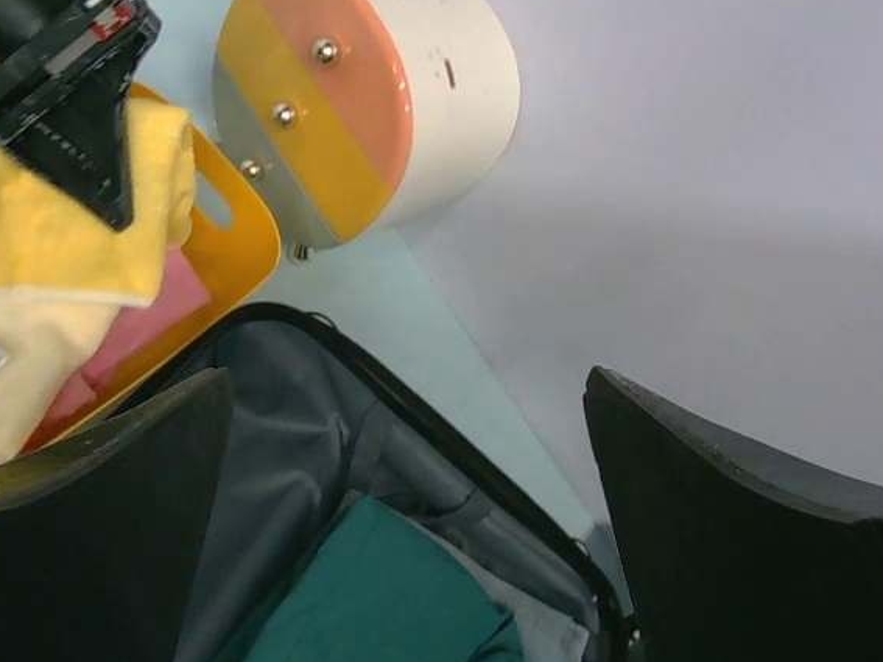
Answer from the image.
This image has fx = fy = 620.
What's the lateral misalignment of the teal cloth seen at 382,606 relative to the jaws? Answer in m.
To line the gripper up with the teal cloth seen at 382,606, it needs to move 0.019 m to the left.

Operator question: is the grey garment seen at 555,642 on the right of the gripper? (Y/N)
Y

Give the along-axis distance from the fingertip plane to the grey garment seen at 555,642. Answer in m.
The grey garment seen at 555,642 lies ahead of the gripper tips, along the gripper axis, by 0.007 m.

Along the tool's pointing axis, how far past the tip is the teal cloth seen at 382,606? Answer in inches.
The along-axis distance from the fingertips to the teal cloth seen at 382,606 works out to 0.7 in.

